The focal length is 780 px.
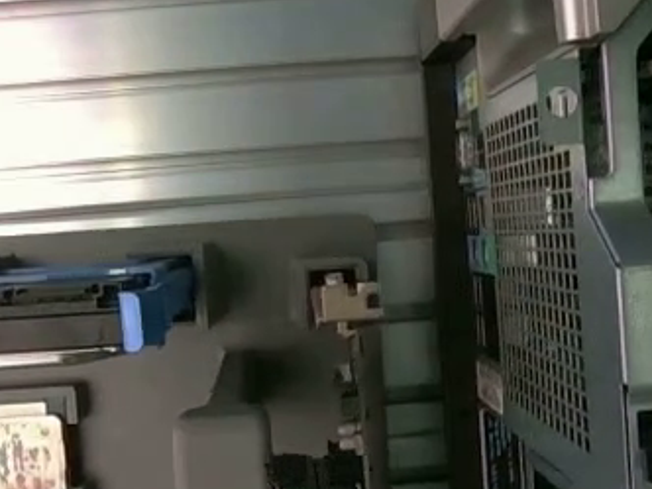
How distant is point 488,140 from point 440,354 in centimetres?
10.7

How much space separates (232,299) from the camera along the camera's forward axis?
14.28 inches

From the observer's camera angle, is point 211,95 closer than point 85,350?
No

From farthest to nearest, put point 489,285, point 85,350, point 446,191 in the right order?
1. point 446,191
2. point 489,285
3. point 85,350

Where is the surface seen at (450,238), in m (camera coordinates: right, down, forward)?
(0.057, -0.003, 0.360)

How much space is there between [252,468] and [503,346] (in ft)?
0.435

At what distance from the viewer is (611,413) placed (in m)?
0.219

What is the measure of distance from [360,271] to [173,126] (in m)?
0.117

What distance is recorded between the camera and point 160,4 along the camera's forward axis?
366mm

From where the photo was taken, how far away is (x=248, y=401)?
262mm

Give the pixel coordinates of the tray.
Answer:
[244,423]

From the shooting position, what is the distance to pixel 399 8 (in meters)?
0.375

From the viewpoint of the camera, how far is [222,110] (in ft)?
1.212

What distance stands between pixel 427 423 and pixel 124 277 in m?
0.204

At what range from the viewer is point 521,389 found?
0.300m

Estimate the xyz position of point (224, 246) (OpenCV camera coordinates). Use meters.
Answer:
(-0.048, 0.001, 0.364)

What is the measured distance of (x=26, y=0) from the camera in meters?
0.361

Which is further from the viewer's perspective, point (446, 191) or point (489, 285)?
point (446, 191)
